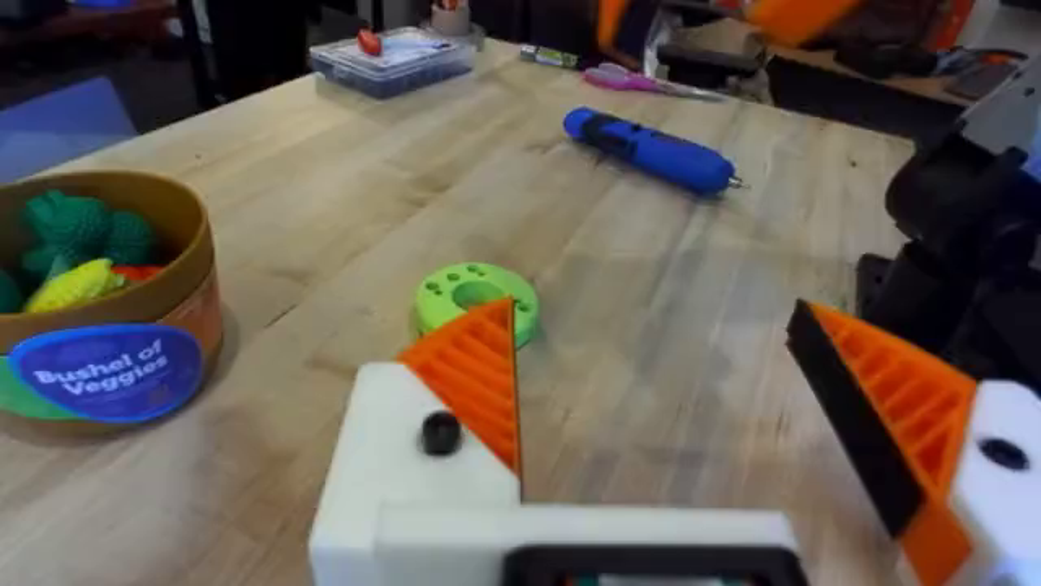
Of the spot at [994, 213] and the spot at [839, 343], the spot at [994, 213] is lower.
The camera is 28.3cm above the table.
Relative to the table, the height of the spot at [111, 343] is 7.3cm.
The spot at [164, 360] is 4.8cm above the table.
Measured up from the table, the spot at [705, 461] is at 0.0cm.
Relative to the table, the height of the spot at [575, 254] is 0.0cm.
